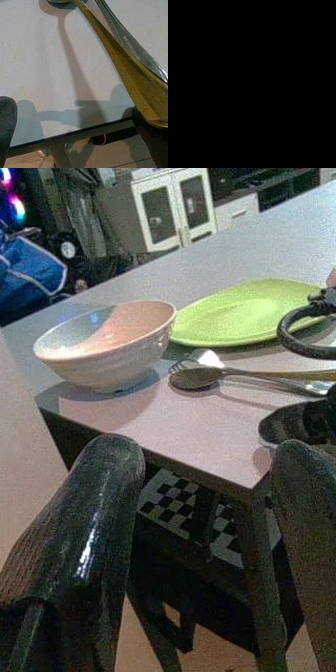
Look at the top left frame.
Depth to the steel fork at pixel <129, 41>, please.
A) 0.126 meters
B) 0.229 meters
A) 0.126 meters
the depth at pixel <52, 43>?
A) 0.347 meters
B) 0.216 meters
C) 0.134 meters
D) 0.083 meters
C) 0.134 meters
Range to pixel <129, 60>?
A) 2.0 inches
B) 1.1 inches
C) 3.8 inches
C) 3.8 inches
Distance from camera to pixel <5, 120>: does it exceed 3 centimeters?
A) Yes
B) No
A) Yes
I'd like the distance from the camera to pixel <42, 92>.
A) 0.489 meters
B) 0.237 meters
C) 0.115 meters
C) 0.115 meters
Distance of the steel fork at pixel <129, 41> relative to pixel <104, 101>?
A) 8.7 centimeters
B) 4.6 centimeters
B) 4.6 centimeters
